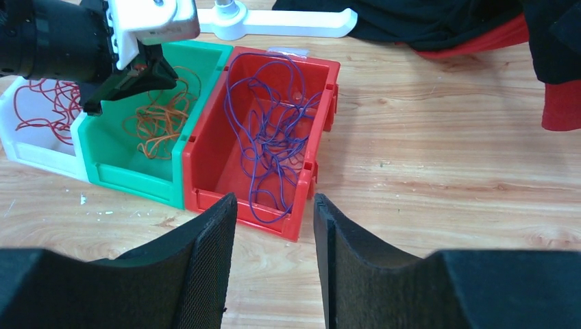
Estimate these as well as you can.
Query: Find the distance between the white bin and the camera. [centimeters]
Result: 34.1
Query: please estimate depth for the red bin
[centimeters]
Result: 33.7
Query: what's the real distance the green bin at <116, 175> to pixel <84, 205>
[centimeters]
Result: 8.0
